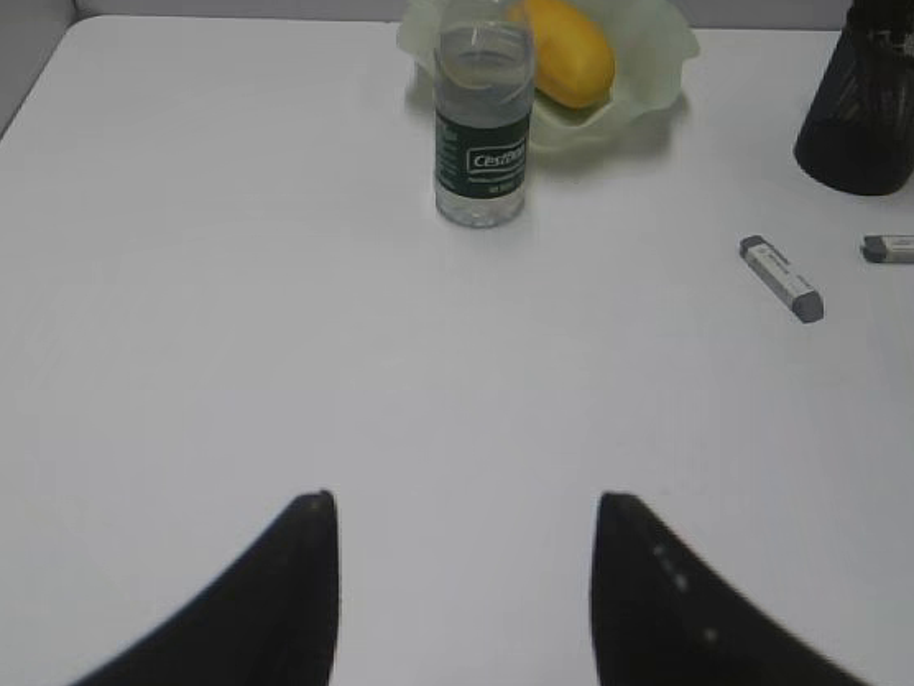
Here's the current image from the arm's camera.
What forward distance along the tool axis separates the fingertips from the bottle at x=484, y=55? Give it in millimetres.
366

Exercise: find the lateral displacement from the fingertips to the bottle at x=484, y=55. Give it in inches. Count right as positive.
0.6

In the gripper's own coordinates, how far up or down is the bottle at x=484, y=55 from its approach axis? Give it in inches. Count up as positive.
2.2

